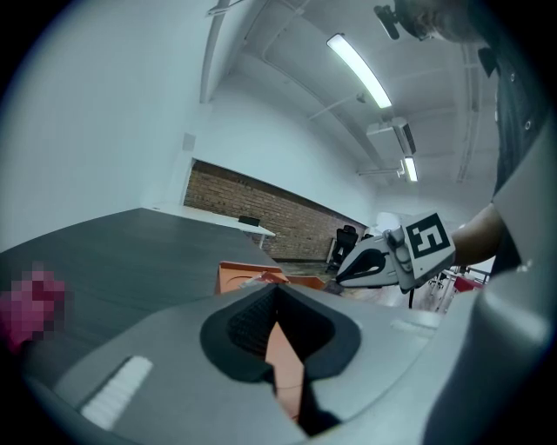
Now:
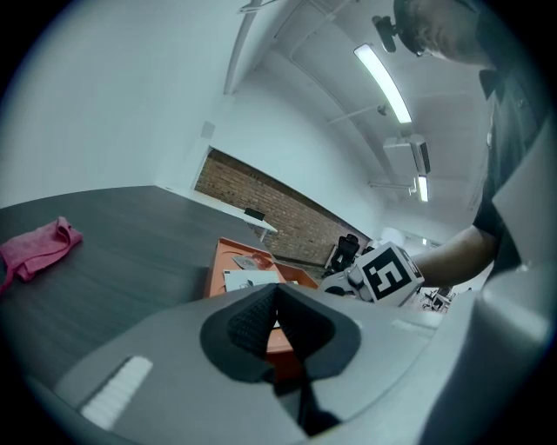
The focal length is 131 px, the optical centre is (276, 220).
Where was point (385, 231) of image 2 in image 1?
[379, 216]
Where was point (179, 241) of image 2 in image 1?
[176, 269]
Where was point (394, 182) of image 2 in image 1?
[382, 167]
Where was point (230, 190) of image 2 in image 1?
[220, 200]
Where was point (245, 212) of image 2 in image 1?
[240, 220]
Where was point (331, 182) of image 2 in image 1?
[320, 177]
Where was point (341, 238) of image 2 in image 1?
[338, 230]
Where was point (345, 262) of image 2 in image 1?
[346, 253]
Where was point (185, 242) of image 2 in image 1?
[183, 270]
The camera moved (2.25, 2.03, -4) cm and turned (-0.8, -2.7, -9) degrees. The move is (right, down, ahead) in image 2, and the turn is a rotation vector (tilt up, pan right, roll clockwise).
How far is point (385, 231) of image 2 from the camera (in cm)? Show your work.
Same point in image 1: (379, 216)
Lens distortion: too large to triangulate
Depth by eye ~ 372.8 cm
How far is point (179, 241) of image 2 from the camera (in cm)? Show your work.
Same point in image 1: (176, 269)
Lens distortion: too large to triangulate
Depth by eye ~ 33.1 cm
